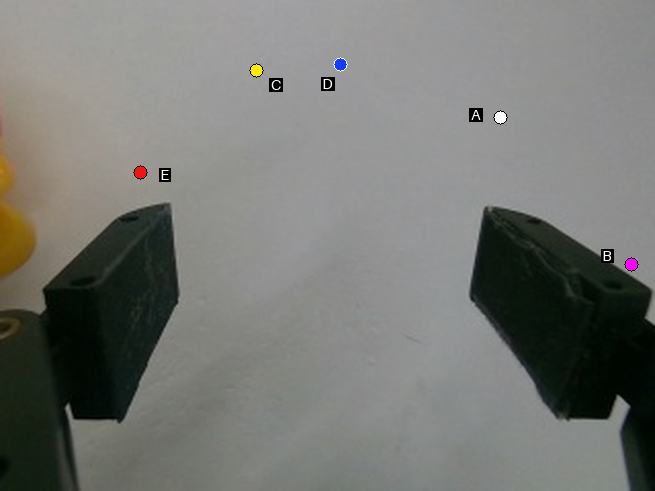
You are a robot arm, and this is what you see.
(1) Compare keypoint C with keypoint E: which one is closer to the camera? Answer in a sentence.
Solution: Keypoint E is closer to the camera.
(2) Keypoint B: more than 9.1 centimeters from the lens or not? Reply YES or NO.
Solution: YES
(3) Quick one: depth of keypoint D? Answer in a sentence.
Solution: I'd say 23.8 centimeters.
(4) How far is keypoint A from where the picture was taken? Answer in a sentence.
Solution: It's 23.8 centimeters away.
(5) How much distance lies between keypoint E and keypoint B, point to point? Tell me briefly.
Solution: 21.5 centimeters or so.
